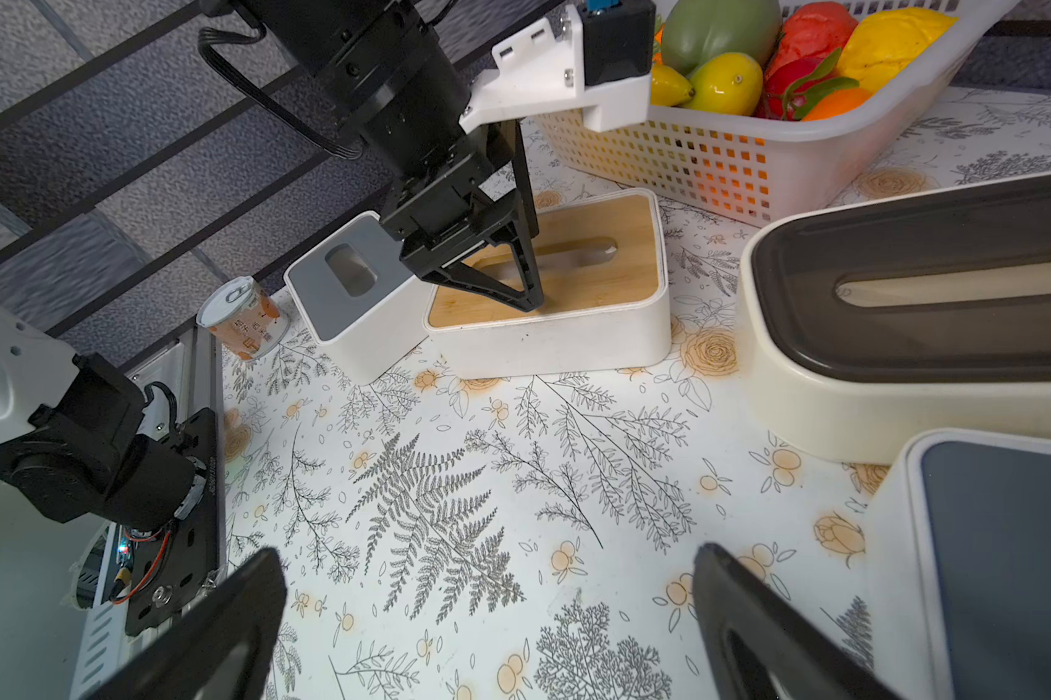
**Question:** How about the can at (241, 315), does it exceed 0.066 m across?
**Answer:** Yes.

